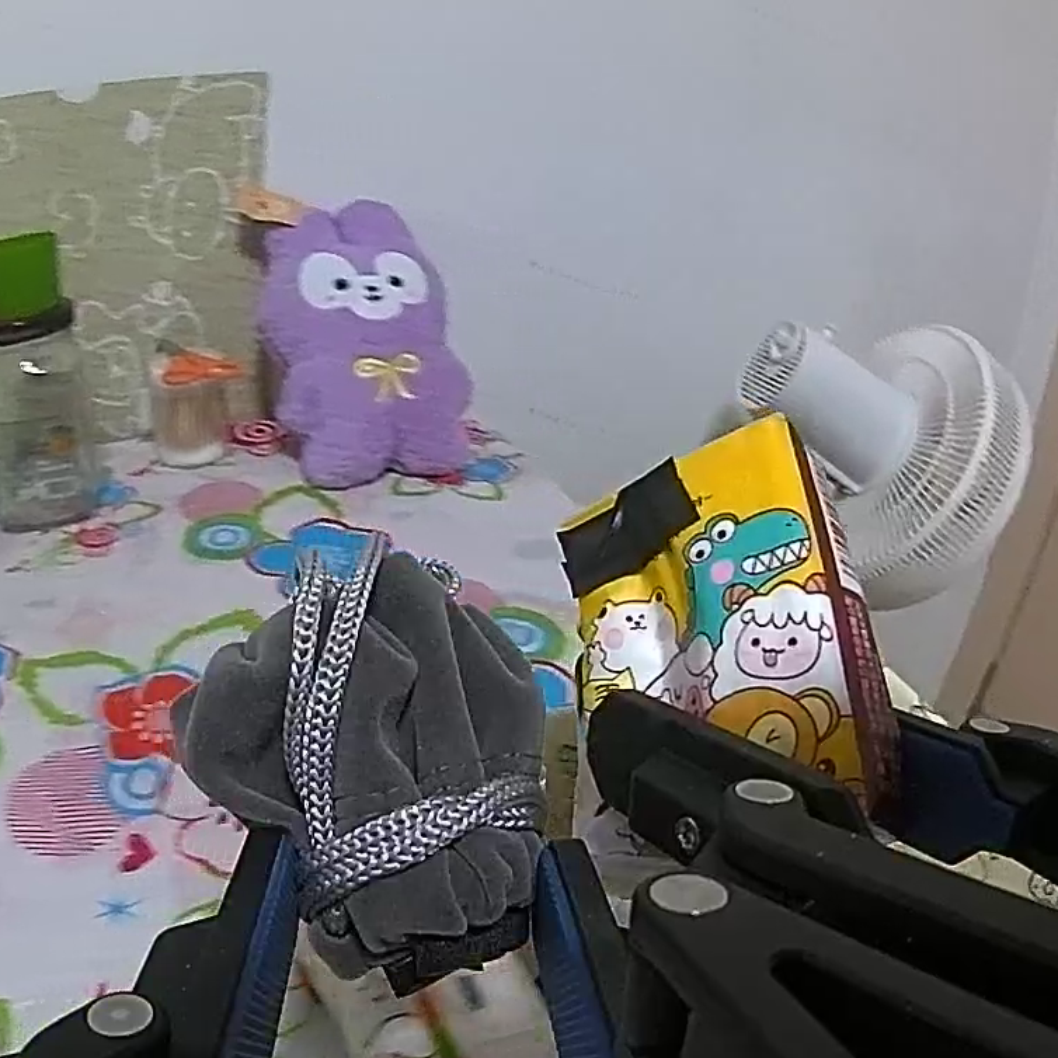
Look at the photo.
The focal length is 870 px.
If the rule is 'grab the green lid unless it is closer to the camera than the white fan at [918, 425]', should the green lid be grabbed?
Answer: No
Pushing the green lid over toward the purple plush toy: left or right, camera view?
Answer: Right
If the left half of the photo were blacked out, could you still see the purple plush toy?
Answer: No
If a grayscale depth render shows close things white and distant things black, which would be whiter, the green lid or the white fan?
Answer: The green lid
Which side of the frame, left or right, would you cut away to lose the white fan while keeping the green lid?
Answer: Right
